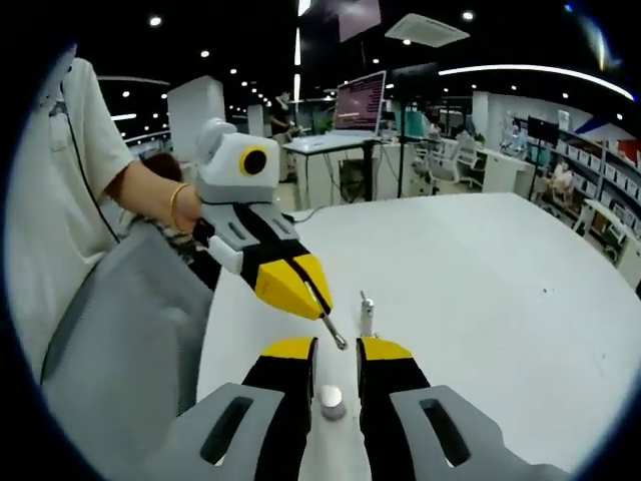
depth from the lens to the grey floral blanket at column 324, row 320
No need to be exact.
No grey floral blanket visible
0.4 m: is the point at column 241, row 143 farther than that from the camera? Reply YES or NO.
NO
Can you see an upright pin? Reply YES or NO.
YES
